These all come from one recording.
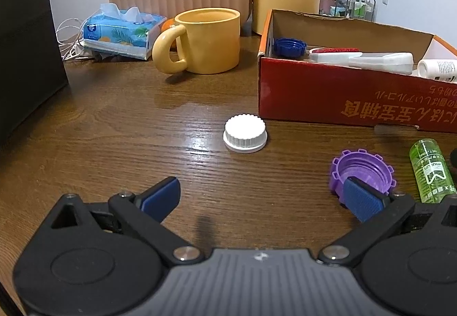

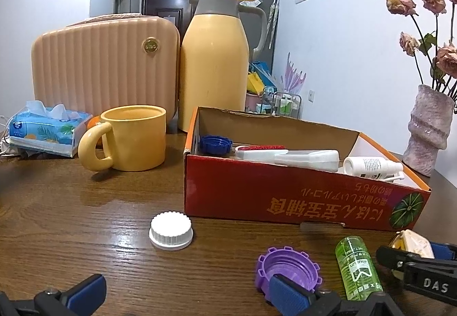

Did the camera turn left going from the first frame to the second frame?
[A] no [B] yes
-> [A]
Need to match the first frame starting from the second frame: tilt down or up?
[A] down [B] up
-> [A]
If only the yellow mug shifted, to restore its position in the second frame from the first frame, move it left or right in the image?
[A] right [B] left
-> [B]
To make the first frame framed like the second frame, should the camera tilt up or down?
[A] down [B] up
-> [B]
